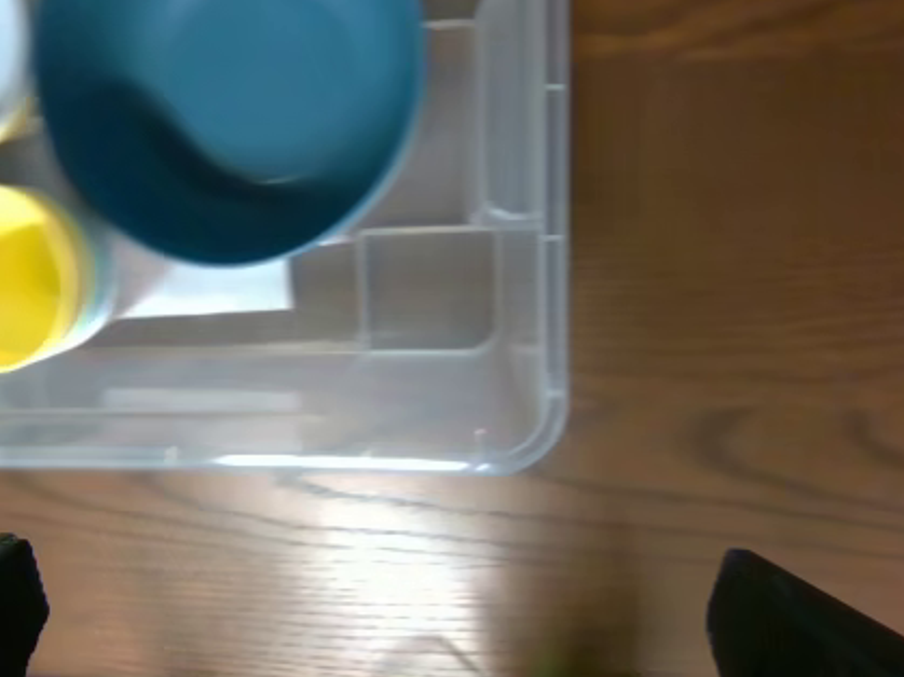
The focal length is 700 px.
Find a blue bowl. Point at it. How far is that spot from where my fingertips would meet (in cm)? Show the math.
Where the fingertips would meet: pixel (363, 601), depth ≈ 9.5 cm
Blue bowl: pixel (229, 67), depth ≈ 35.1 cm
Forward = object depth - fingertip depth = 35.1 - 9.5 = 25.6 cm
Right of the fingertips ≈ -6.8 cm
Down from the fingertips ≈ -17.4 cm
Distance = √(forward² + right² + down²) = √(25.6² + (-6.8)² + (-17.4)²) = 31.7 cm
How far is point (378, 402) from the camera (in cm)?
40.7
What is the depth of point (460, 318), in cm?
39.0
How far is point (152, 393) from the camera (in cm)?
42.6
